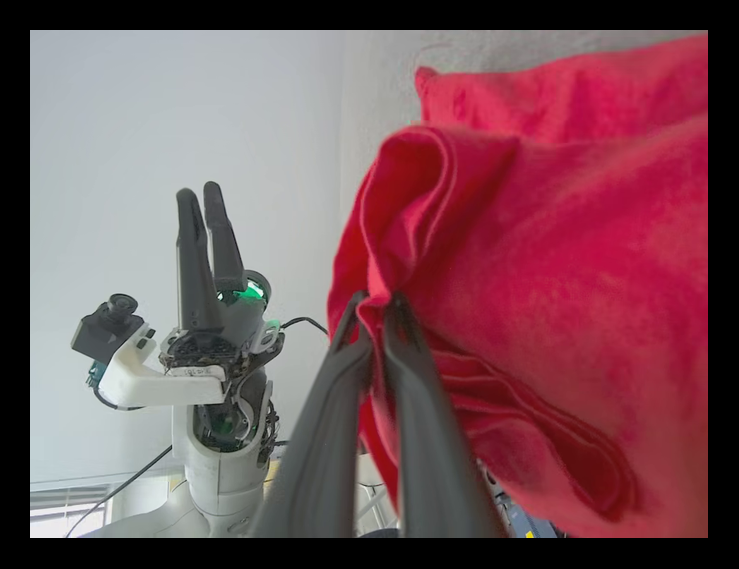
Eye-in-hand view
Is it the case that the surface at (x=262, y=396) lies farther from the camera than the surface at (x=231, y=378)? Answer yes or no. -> yes
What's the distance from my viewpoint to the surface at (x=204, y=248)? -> 212 millimetres
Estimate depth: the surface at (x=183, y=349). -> 221 millimetres
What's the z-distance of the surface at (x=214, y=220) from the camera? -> 250 millimetres
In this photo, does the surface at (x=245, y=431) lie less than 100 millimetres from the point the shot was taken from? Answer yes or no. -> no
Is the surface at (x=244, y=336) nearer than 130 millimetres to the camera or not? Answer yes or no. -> no
